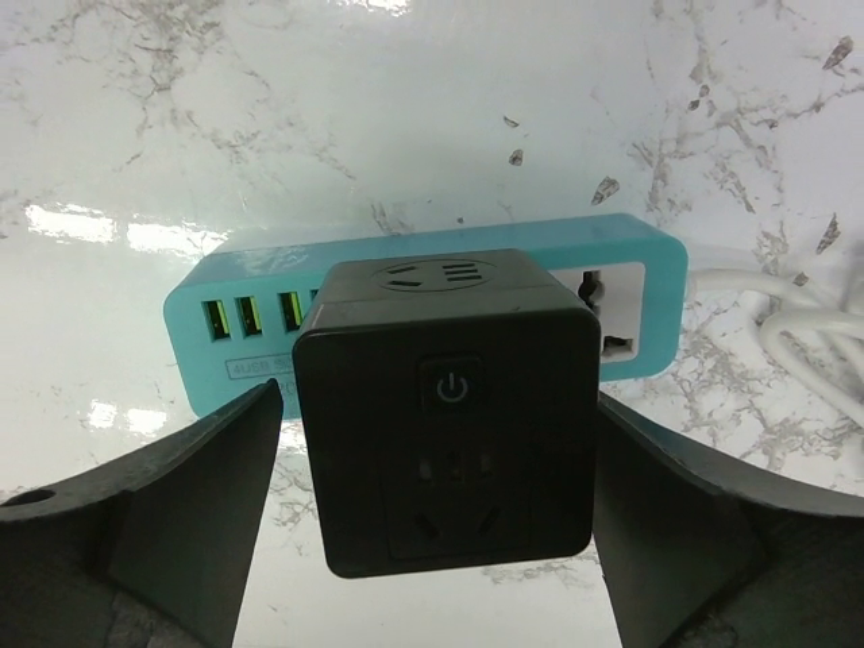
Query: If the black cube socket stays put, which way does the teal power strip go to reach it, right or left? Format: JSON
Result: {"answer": "right"}
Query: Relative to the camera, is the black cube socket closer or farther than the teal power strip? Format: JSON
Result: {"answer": "closer"}
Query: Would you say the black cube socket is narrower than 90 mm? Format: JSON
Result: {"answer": true}
